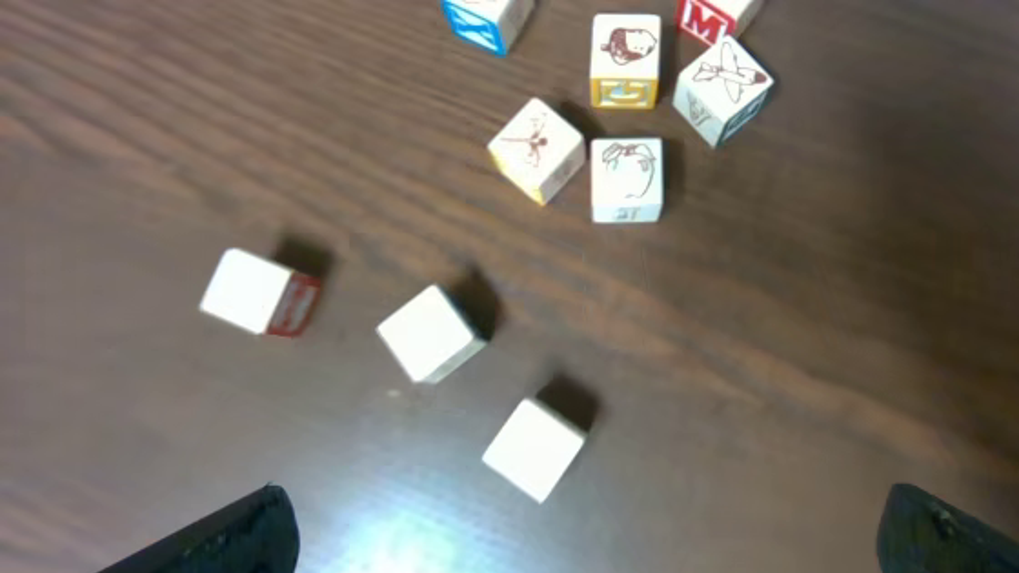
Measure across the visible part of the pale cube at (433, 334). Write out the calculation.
Physical span ≈ 3.2 cm
Edge pixels: (399, 361), (459, 314)
Apparent span = √((459 - 399)² + (361 - 314)²) = 76 px
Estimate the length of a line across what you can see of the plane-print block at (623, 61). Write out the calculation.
Physical span ≈ 2.9 cm
Edge pixels: (592, 61), (659, 61)
Apparent span = 659 - 592 = 67 px
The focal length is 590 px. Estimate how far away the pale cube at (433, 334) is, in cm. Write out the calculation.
Depth = focal length · physical span / apparent span = 590 · 3.2 / 76 = 24.8 cm
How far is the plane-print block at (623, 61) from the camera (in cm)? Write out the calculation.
Depth = focal length · physical span / apparent span = 590 · 2.9 / 67 = 25.5 cm
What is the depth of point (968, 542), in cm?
7.6
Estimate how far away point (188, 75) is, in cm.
30.0
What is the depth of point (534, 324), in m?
0.276
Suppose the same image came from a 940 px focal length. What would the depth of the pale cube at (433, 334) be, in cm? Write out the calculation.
Depth = focal length · physical span / apparent span = 940 · 3.2 / 76 = 39.6 cm
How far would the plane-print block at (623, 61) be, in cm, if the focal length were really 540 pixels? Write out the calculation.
Depth = focal length · physical span / apparent span = 540 · 2.9 / 67 = 23.4 cm
